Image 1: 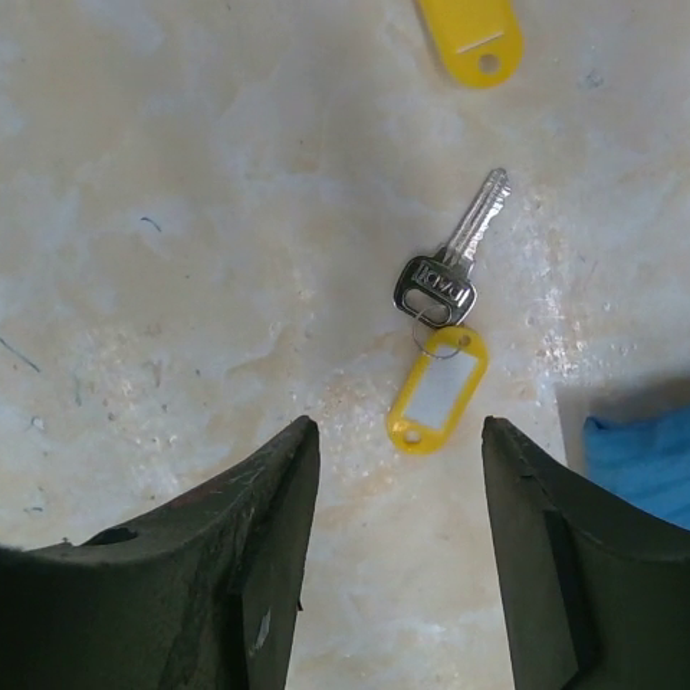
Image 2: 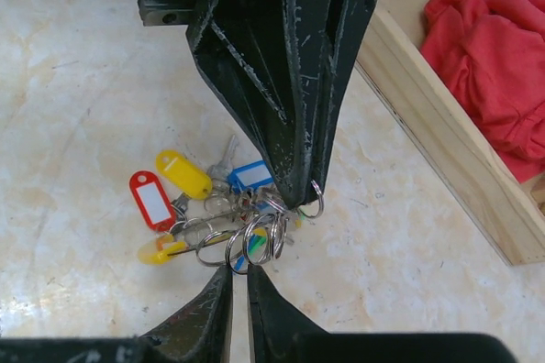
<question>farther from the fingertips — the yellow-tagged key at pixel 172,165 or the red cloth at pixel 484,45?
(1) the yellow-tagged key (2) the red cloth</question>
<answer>2</answer>
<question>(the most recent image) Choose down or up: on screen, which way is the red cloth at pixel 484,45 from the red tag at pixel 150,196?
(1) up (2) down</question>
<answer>1</answer>
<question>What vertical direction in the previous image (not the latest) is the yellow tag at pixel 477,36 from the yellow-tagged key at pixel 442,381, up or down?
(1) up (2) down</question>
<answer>1</answer>
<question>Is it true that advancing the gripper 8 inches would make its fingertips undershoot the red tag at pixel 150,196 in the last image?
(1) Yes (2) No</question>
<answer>2</answer>
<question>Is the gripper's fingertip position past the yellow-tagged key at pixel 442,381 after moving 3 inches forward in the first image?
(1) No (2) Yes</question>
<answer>2</answer>
